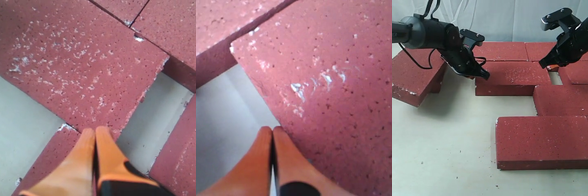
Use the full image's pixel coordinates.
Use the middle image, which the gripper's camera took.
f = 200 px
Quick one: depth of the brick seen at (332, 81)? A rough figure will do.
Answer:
It's about 11 cm away.
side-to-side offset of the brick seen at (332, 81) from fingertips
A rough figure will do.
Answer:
3 cm to the right.
